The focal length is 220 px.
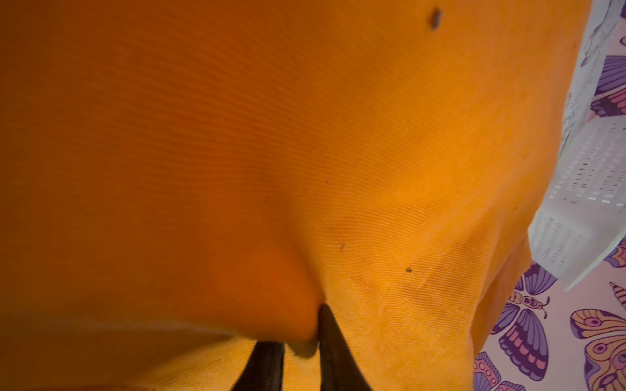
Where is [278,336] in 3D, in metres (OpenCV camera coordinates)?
(-0.008, 0.046, 0.075)

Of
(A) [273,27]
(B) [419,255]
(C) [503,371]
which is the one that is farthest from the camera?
(C) [503,371]

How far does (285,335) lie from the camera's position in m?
0.078

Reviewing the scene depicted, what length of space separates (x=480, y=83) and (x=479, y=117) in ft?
0.036

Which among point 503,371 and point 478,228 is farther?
point 503,371

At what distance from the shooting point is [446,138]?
0.074 m

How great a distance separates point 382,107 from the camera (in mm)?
60

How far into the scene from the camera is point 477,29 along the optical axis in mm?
62

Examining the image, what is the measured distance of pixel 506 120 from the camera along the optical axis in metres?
0.084

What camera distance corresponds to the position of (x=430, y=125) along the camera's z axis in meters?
0.069

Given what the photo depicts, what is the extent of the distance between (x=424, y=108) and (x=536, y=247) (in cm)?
68.0

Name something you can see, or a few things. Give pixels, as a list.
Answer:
- basket (589,190)

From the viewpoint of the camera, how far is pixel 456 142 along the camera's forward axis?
0.077 metres

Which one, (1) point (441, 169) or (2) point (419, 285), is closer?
(1) point (441, 169)

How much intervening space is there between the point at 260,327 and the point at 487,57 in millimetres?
108

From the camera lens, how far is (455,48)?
0.201 ft

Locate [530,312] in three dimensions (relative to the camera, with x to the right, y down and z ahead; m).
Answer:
(0.603, 0.300, 0.581)

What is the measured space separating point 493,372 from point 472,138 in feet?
2.708
